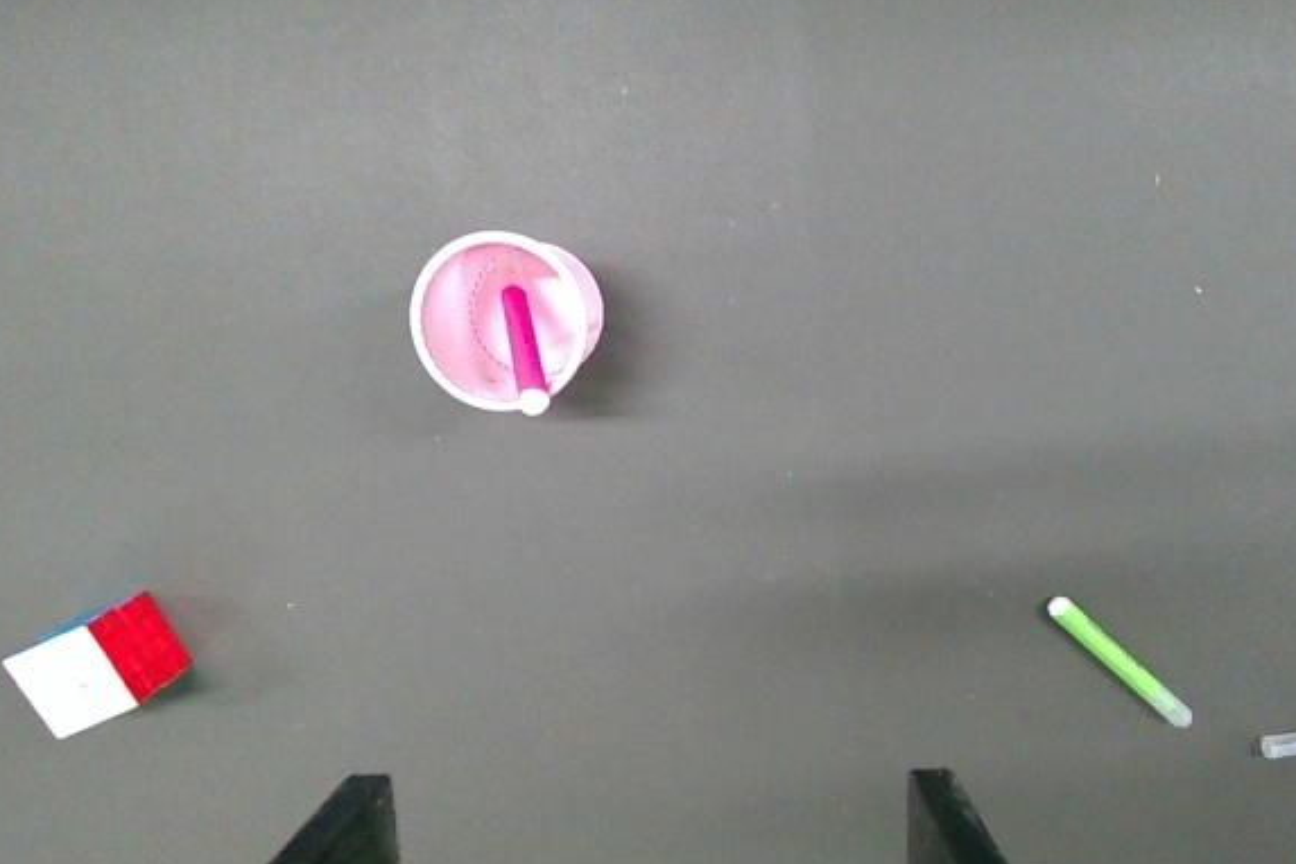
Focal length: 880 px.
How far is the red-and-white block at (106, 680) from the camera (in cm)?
55.1
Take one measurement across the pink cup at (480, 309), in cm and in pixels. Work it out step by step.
Real size ≈ 9.1 cm
Opposite edges: (418, 278), (582, 360)
Size in pixels = √((582 − 418)² + (360 − 278)²) = 183 px
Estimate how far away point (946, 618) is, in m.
0.59
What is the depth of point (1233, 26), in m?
0.50
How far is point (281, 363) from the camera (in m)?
0.55
